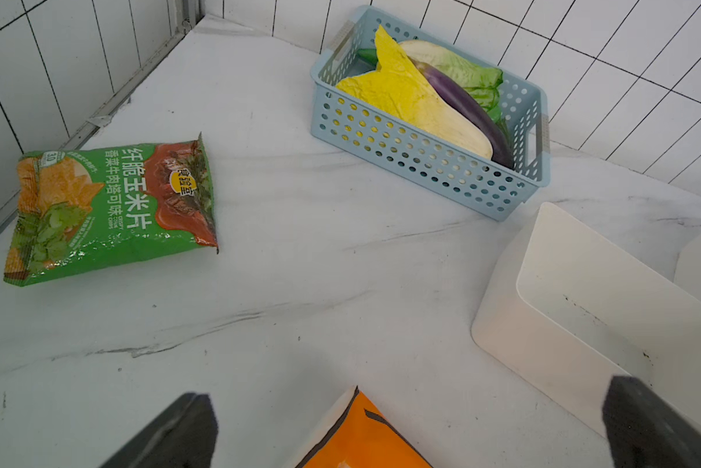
In this image, is the green snack bag @ (118,205) less than 20 in from the tips of the fingers? Return a boolean.
true
